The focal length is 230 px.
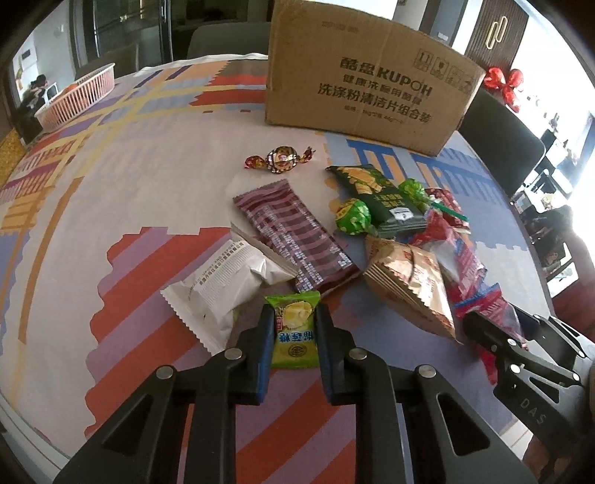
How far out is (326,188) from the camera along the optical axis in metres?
0.18

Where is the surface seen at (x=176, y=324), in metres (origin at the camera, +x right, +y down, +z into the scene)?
(-0.070, 0.042, 0.118)

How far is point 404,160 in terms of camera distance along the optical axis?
0.23 m

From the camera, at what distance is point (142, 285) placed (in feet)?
0.41

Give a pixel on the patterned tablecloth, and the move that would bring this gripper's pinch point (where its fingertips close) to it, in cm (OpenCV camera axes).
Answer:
(141, 160), offset (-15.8, -13.1, 5.4)

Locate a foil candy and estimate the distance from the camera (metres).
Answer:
[281, 158], 0.177 metres

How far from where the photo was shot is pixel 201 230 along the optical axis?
0.498ft

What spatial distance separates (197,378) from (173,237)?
11.0cm

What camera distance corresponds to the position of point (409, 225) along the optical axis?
0.15 metres

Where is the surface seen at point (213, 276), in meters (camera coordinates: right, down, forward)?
(-0.041, 0.012, 0.111)

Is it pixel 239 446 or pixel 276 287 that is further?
pixel 276 287

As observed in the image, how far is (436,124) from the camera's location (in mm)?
201

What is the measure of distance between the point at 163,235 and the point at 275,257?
3.43 inches

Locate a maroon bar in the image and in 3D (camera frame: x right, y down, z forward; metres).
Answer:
(298, 238), at (0.002, -0.009, 0.147)

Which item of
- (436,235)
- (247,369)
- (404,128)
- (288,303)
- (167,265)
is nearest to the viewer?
(247,369)

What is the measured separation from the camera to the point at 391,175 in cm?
20.9

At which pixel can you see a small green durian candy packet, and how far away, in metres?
[296, 335], 0.105 metres

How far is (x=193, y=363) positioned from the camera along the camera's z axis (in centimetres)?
10.8

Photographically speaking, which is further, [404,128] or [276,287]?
[404,128]

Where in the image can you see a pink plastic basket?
(78, 95)

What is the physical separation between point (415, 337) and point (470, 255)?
0.285 feet

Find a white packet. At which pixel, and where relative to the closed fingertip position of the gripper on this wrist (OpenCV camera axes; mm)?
(219, 287), offset (-37, -18, -22)

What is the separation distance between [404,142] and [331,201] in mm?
151
